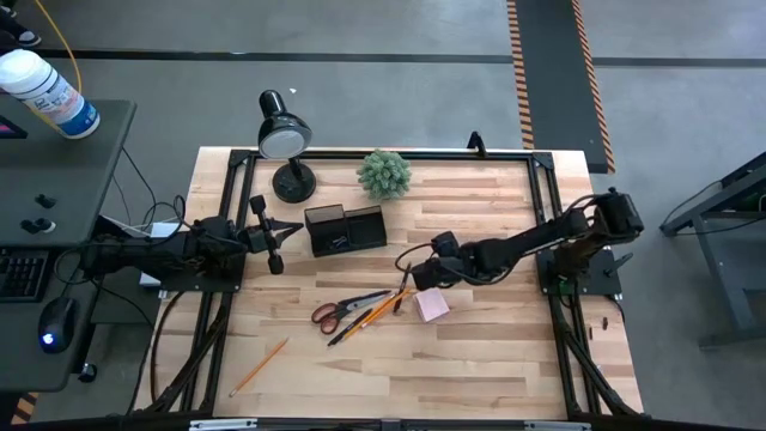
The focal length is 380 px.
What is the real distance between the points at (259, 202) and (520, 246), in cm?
56.2
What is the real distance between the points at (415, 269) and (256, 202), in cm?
39.5
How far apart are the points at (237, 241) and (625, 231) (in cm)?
77.4
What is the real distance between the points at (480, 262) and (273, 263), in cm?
46.2
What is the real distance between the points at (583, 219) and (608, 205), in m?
0.058
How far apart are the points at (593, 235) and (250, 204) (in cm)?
69.5
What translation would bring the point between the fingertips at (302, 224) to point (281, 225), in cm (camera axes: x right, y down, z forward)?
-4.2, 0.2, -2.5
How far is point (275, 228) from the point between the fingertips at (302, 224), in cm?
6.5
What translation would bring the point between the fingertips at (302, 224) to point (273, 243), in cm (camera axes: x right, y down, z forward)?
-6.0, 4.4, -3.3
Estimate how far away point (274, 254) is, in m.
0.902
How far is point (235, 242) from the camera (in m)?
0.855
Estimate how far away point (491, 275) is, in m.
0.771
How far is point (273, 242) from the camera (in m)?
0.882
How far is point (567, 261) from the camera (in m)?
0.885
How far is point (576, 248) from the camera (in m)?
0.843
